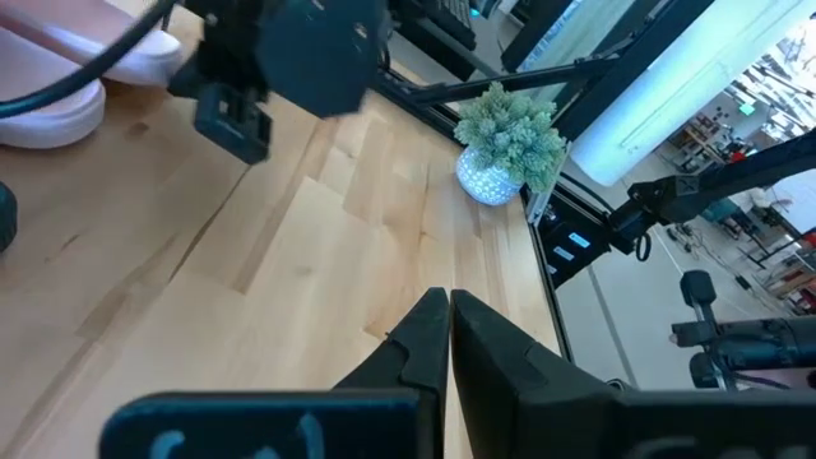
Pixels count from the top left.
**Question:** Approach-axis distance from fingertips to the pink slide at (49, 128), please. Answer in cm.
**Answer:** 15.2 centimetres

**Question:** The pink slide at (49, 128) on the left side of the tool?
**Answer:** yep

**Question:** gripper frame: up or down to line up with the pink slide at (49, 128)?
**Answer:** up

